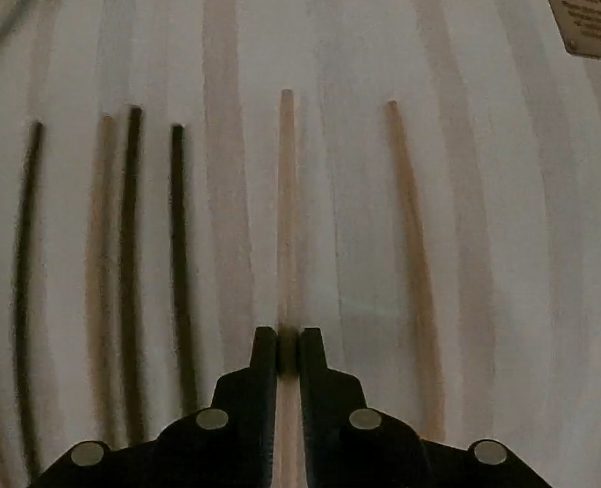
Q1. I'd like the distance from the camera to the point at (78, 21). Use meters.
A1. 0.132 metres

Q2. I'd like the distance from the camera to the point at (224, 275). Use meters.
A2. 0.127 metres

Q3. I'd like the distance from the camera to the point at (492, 114). Use meters.
A3. 0.124 metres

Q4. I'd like the distance from the camera to the point at (268, 251). Use meters.
A4. 0.127 metres

Q5. I'd like the distance from the camera to the point at (205, 14). Use meters.
A5. 0.130 metres

Q6. I'd like the distance from the camera to the point at (9, 162). Use meters.
A6. 0.133 metres

Q7. So how far away from us is the point at (153, 214) in this picture in meters?
A7. 0.130 metres

Q8. Q: distance between the point at (205, 14) and the point at (268, 251) in meters?
A8. 0.091 metres

